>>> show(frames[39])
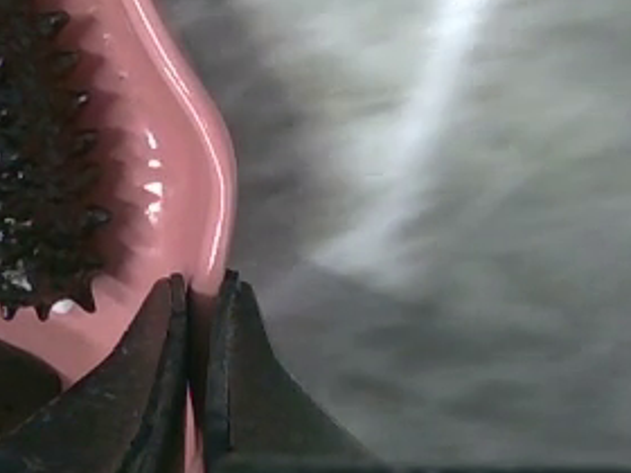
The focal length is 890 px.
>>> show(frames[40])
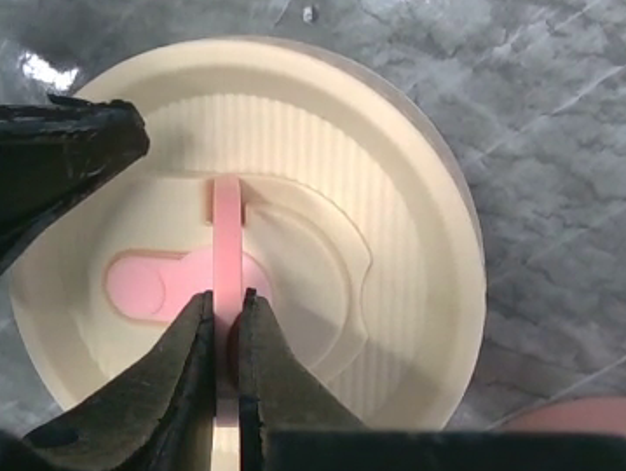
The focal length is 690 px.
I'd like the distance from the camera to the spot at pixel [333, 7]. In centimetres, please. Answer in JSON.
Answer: {"answer_cm": 20.7}
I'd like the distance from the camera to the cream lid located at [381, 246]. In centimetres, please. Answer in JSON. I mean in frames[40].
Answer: {"answer_cm": 15.5}
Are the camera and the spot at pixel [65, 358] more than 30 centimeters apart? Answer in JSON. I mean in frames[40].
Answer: {"answer": false}
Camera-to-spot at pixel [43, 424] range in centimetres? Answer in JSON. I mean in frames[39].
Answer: {"answer_cm": 8.5}
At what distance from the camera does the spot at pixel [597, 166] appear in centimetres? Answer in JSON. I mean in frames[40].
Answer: {"answer_cm": 20.3}
